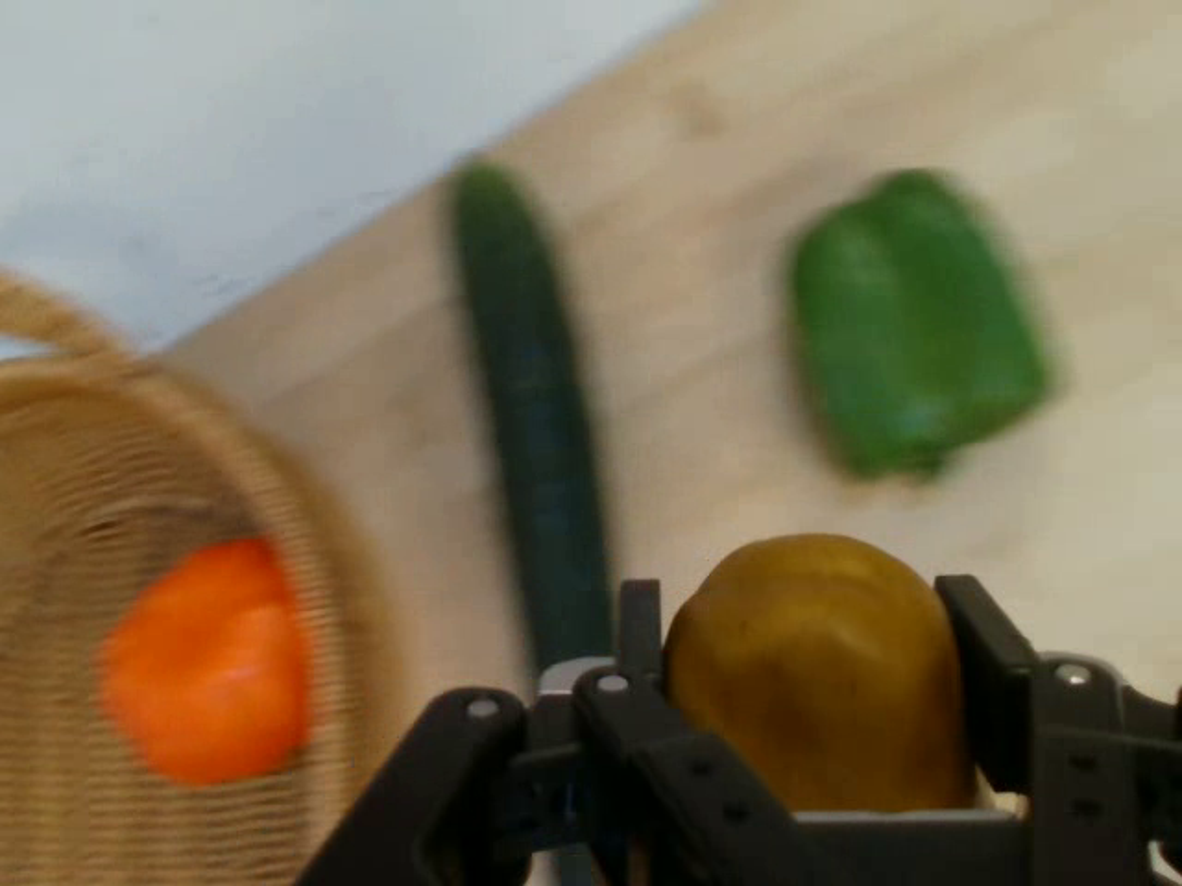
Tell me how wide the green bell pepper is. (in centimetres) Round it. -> That'd be about 6 cm.
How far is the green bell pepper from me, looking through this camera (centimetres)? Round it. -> I'd say 31 cm.
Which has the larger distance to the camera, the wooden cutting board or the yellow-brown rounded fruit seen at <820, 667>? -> I'd go with the wooden cutting board.
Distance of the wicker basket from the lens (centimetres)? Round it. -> The depth is 35 cm.
